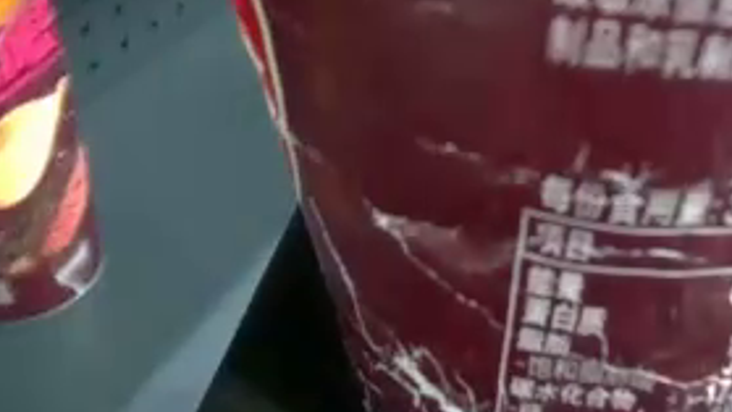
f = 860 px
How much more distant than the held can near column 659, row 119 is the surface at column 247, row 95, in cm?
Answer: I'd say 48.3cm.
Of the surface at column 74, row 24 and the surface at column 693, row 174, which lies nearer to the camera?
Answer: Looks like the surface at column 693, row 174.
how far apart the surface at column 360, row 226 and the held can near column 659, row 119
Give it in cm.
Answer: About 2.2cm apart.
